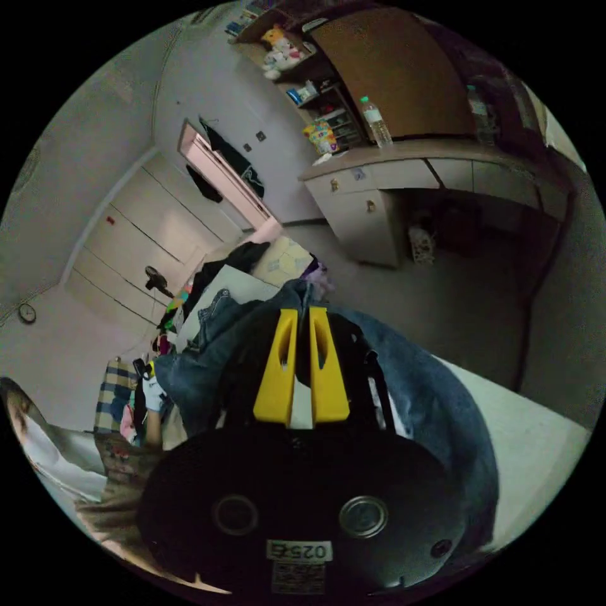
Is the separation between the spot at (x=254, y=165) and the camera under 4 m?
Yes.
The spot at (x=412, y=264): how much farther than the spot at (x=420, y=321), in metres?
About 0.177 m.
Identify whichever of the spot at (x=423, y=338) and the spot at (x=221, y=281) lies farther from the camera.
The spot at (x=423, y=338).
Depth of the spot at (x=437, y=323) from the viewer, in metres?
About 0.854 m.
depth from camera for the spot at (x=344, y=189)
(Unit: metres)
About 0.785 m.
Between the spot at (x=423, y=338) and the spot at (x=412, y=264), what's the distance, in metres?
About 0.535 m.
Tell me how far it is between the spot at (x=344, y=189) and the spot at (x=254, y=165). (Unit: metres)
About 1.545 m.
